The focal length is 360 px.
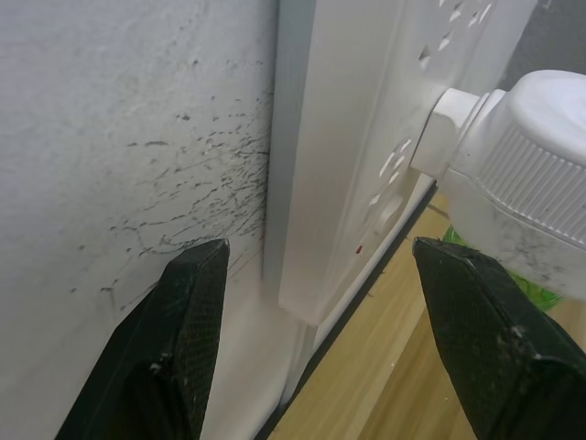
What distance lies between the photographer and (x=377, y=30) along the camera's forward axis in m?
0.072

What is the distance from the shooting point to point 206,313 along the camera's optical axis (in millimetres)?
72

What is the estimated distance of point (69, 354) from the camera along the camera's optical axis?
0.260 ft

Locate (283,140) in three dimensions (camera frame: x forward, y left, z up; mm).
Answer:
(96, 2, 21)

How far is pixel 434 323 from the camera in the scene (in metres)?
0.086

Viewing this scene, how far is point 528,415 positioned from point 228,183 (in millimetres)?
79

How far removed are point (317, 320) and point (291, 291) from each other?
0.018 meters

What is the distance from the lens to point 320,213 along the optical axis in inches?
4.31

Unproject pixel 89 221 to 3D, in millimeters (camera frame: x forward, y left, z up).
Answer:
(68, 38, 0)

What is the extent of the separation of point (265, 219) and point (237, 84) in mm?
48

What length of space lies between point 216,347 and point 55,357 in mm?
34

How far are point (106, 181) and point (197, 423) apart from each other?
0.048m

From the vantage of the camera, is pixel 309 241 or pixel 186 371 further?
pixel 309 241

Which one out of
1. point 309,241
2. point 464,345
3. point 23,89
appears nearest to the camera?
point 23,89

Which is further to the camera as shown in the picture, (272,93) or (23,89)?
(272,93)

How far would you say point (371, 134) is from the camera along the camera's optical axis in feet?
0.288

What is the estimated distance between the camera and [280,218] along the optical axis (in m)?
0.115

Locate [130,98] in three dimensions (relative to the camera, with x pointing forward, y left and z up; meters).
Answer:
(0.063, 0.028, 0.021)

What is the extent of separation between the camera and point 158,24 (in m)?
0.060

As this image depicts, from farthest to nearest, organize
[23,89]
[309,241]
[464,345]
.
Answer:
[309,241] → [464,345] → [23,89]

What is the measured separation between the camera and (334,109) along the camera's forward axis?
85mm

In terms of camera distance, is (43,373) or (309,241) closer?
(43,373)
